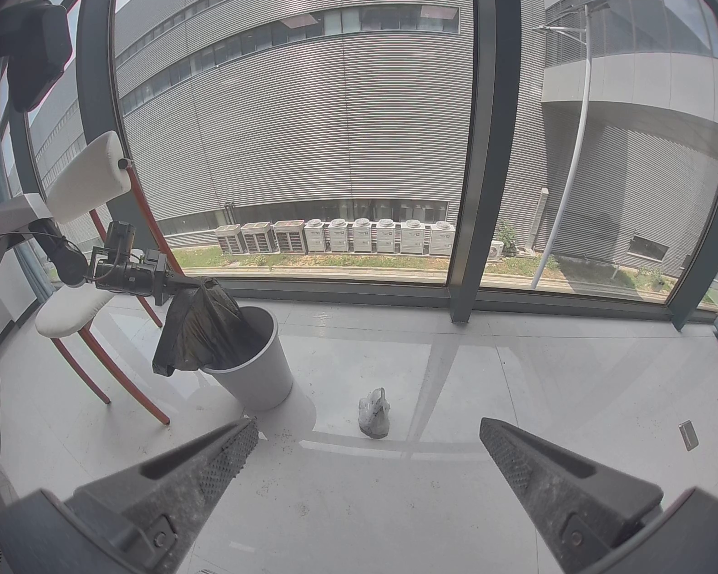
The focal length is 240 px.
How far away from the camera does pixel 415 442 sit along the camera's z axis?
513 mm

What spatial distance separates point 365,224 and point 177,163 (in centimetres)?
83.1

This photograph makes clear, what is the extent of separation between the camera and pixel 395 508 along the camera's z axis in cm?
38.8

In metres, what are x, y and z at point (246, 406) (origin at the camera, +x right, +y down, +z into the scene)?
(-0.336, 0.346, 0.606)

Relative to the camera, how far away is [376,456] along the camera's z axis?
49.3 cm

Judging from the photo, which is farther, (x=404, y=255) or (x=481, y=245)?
(x=404, y=255)

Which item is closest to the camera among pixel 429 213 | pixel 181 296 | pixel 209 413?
pixel 181 296

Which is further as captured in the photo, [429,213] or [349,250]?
[349,250]

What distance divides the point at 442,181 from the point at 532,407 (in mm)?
764

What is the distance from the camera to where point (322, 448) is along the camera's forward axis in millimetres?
516

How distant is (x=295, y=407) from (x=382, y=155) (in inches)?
31.96

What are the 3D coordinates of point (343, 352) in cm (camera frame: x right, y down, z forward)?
(-5.2, 21.7, 76.9)

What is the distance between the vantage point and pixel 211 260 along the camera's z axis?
104.7 centimetres

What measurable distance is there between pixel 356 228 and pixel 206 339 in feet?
2.031

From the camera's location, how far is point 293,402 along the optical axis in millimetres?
628

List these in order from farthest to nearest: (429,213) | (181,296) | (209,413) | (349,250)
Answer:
(349,250), (429,213), (209,413), (181,296)

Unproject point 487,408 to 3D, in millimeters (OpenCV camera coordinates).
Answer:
(365, 339, 562)

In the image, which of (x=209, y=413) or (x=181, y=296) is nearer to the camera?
(x=181, y=296)

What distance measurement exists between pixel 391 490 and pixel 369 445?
12.5cm

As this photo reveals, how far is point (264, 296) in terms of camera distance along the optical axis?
1019mm

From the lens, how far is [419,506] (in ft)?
1.266

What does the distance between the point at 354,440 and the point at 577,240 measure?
3.594ft

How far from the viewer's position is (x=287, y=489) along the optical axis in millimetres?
431
